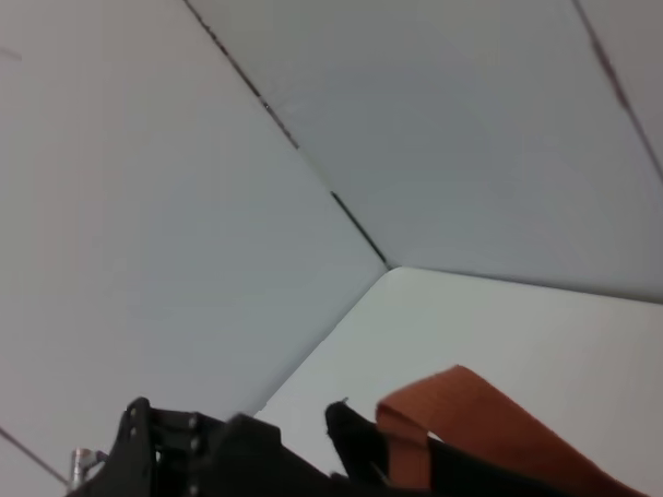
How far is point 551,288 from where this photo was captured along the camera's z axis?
0.578 meters

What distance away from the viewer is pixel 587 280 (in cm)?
54.0

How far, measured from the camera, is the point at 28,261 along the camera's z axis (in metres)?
0.637

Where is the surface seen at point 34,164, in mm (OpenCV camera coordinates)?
(-277, -78, 629)

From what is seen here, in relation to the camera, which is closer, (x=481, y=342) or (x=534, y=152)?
(x=534, y=152)

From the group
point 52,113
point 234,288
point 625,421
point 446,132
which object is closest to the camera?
point 625,421

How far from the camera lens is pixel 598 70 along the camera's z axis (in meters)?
0.377

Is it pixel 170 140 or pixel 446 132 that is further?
pixel 170 140

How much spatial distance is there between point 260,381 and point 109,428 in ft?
0.545

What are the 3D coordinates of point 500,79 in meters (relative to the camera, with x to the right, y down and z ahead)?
(0.112, -0.112, 0.440)

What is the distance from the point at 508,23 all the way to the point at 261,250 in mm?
419

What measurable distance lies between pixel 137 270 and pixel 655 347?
484 mm

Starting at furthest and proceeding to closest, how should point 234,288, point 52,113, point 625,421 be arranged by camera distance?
1. point 234,288
2. point 52,113
3. point 625,421

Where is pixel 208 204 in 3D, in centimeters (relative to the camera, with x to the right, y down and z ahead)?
(-13.3, -4.7, 71.5)

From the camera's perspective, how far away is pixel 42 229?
639 mm

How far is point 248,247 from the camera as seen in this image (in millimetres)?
742

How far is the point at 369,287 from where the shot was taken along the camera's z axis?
821 millimetres

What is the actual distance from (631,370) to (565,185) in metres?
0.135

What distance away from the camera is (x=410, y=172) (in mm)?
613

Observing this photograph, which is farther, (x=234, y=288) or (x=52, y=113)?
(x=234, y=288)

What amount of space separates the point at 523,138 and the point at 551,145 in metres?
0.022

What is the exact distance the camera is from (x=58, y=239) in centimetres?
64.7

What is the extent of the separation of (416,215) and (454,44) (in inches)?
9.51
